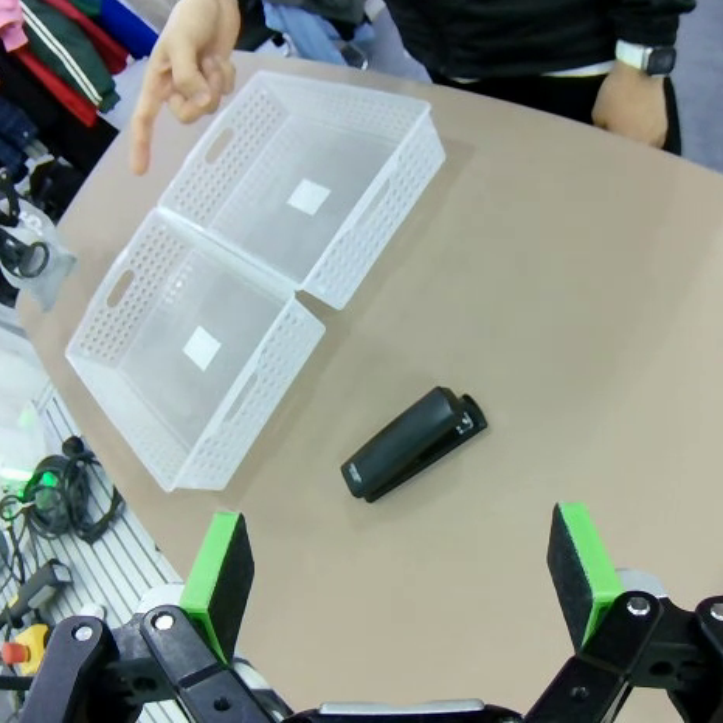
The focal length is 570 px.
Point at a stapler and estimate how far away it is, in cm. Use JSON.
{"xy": [413, 442], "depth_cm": 42.1}
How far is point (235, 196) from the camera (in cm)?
67.7
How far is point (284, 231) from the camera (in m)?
0.61
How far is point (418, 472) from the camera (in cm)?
45.1
